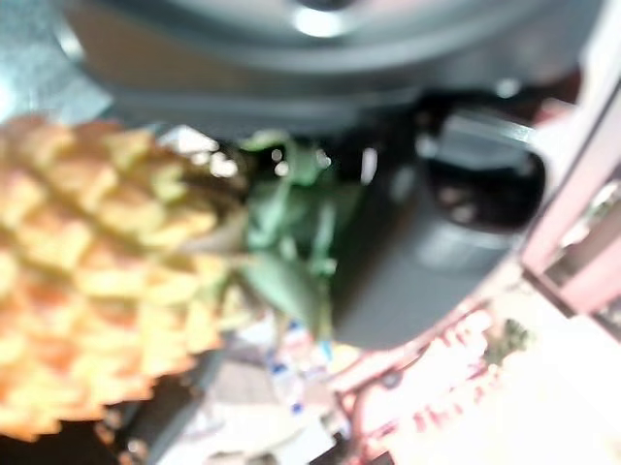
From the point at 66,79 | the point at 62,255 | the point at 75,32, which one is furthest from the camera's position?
the point at 66,79

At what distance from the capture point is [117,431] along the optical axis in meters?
0.145

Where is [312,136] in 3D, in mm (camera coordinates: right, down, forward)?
(-3, -32, 87)

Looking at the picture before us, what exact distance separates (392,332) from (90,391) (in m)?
0.107

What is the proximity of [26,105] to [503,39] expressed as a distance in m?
0.397

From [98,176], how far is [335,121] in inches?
3.27

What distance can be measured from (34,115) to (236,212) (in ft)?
0.269

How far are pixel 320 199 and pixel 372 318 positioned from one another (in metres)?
0.046

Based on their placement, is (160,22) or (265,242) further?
(265,242)

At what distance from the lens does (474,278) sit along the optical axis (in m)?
0.062

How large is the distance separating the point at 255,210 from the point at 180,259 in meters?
0.031

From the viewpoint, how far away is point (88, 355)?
0.315 feet

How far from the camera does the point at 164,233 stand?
10.1 centimetres

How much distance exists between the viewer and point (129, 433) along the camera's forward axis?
0.482 ft

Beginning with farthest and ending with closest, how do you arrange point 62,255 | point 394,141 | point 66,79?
point 66,79, point 62,255, point 394,141

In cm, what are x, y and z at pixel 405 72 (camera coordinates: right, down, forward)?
(1.5, -3.1, 5.3)

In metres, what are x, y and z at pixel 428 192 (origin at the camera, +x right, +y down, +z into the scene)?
(0.019, -0.010, 0.054)

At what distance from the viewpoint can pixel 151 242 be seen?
0.326 ft

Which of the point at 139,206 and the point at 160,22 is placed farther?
the point at 139,206

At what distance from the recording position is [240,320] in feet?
0.388

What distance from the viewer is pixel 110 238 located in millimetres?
95

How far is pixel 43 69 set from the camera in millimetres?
260
